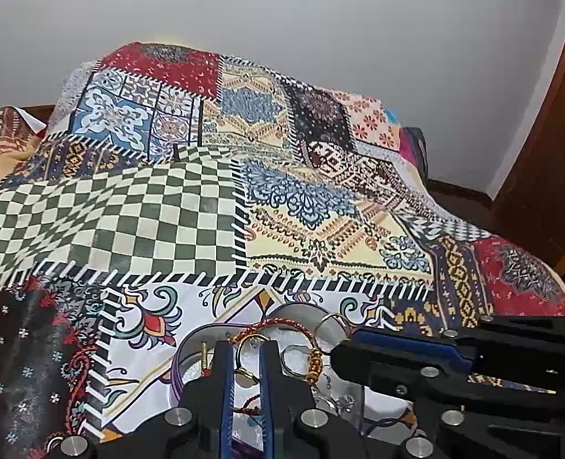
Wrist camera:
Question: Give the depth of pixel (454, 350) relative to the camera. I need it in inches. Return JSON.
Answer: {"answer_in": 5.1}

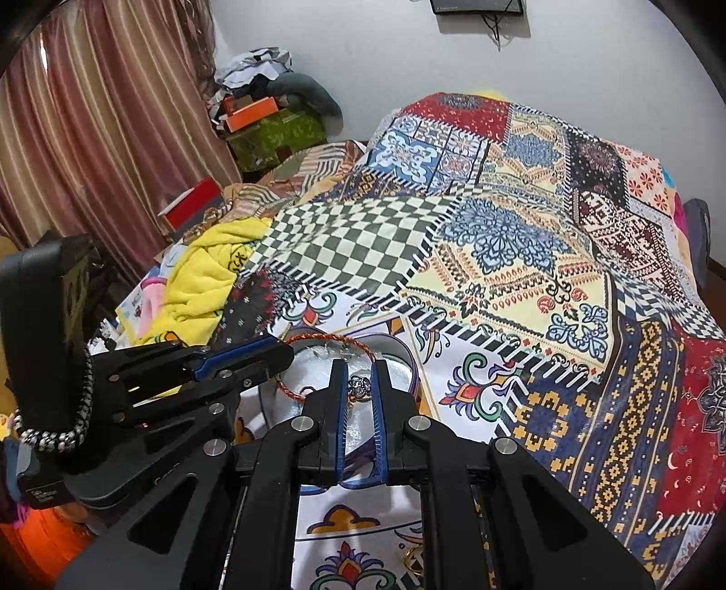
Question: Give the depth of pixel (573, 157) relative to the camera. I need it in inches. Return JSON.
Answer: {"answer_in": 14.2}

